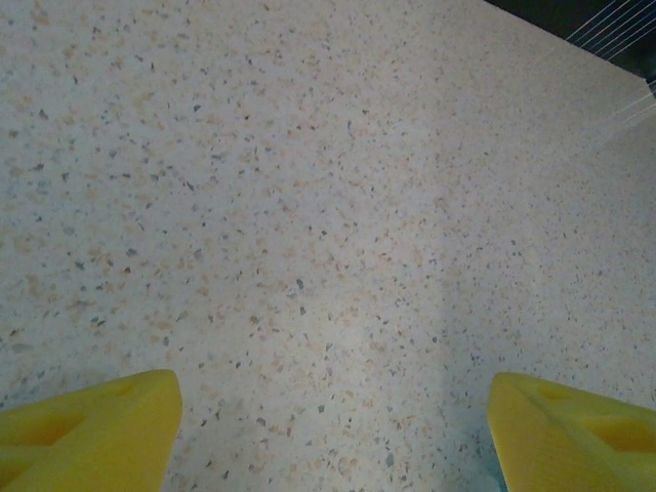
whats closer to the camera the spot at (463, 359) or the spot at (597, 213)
The spot at (463, 359).
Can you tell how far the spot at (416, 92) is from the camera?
27.5 centimetres.
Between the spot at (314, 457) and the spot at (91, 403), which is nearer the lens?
The spot at (91, 403).
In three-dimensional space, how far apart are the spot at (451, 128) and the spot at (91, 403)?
27.0 centimetres.
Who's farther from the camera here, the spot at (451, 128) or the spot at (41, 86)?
The spot at (451, 128).
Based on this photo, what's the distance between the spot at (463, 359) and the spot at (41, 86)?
22.4 centimetres.
